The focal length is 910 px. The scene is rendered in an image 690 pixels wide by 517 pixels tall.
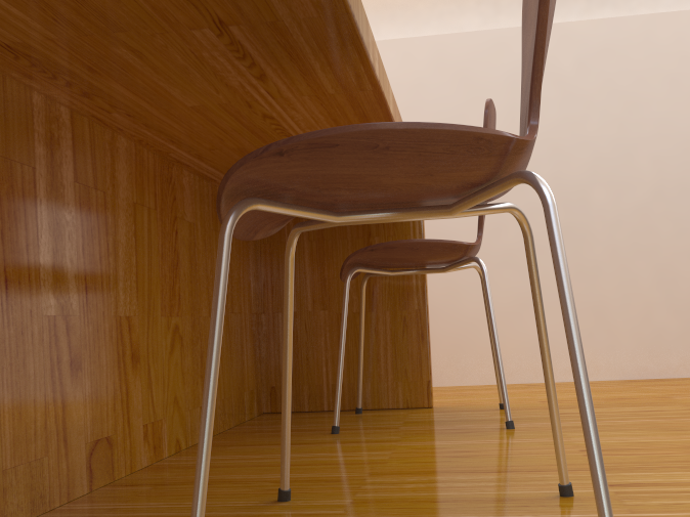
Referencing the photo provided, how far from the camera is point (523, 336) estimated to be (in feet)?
10.1

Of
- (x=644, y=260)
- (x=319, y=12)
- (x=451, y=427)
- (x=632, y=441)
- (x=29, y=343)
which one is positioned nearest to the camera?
(x=319, y=12)

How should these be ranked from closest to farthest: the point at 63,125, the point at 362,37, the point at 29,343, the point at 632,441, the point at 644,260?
1. the point at 362,37
2. the point at 29,343
3. the point at 63,125
4. the point at 632,441
5. the point at 644,260

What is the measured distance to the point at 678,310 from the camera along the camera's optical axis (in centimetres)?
301

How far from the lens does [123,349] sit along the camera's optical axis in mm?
1459

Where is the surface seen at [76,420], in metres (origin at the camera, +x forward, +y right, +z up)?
(1.27, -0.38, -0.23)

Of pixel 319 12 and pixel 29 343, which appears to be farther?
pixel 29 343

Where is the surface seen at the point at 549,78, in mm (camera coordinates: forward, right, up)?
(3117, 687, 604)

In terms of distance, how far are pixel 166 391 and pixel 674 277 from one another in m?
1.97

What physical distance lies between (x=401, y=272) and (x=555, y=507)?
3.44 feet

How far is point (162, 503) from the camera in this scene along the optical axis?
46.9 inches

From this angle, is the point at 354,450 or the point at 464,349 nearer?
the point at 354,450

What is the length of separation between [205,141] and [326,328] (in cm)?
91

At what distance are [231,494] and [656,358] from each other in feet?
7.01

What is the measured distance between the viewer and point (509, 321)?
308 cm

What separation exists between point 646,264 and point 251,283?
141 centimetres

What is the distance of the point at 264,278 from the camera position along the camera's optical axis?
2422mm

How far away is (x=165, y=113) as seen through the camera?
4.51 ft

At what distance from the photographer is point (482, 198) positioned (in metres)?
0.89

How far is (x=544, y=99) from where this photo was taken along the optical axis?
3115 millimetres

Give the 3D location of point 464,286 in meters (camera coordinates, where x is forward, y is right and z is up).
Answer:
(3.11, 0.41, -0.10)

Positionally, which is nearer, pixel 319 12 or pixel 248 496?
pixel 319 12

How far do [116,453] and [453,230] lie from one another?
1916mm
